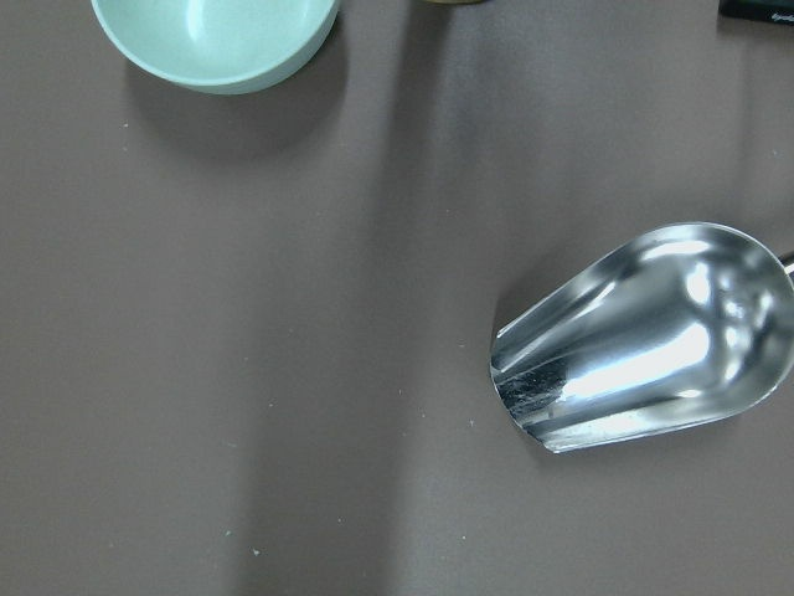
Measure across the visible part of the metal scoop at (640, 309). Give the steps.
Actual size ≈ 9.9 cm
Opposite edges: (626, 243), (666, 432)
Size in pixels = √((666 − 626)² + (432 − 243)²) = 193 px
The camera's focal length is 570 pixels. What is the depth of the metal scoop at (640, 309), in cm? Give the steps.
Depth = focal length × actual size ÷ size in pixels = 570 × 9.9 ÷ 193 = 29.2 cm
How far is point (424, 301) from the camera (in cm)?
32.5
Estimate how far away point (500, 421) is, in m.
0.318
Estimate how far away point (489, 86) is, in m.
0.329
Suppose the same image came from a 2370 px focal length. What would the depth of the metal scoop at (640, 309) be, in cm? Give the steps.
Depth = focal length × actual size ÷ size in pixels = 2370 × 9.9 ÷ 193 = 121.6 cm
